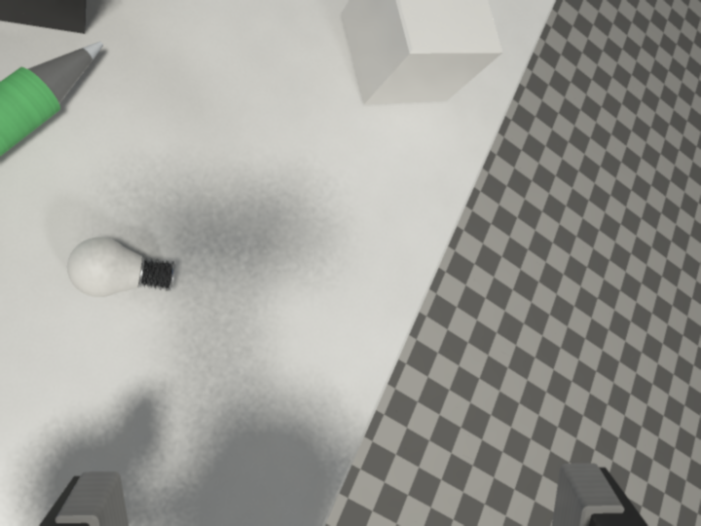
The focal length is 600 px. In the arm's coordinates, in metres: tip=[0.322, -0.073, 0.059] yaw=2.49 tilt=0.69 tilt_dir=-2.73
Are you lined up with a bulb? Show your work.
Bulb: at (115, 269)
Where the gripper would land if lowered straight down: (247, 467)
Offset right in the picture ~ -0.053 m
Offset up in the picture ~ 0.069 m
Picture right, in the arm's axes = (cos(yaw), sin(yaw)) = (cos(2.49), sin(2.49)) = (-0.795, 0.606)
Picture up, in the arm's axes = (-sin(yaw), cos(yaw)) = (-0.606, -0.795)
Move = offset right * picture right + offset up * picture up = -0.053 * (-0.795, 0.606) + 0.069 * (-0.606, -0.795) = (0.000, -0.087) m
New position = tip + move = (0.322, -0.073) + (0.000, -0.087) = (0.322, -0.160) m
Distance to move = sqrt(0.000**2 + (-0.087)**2) = 0.087 m
Lined up (within 0.02 m)? 0.087 >= 0.02, so no
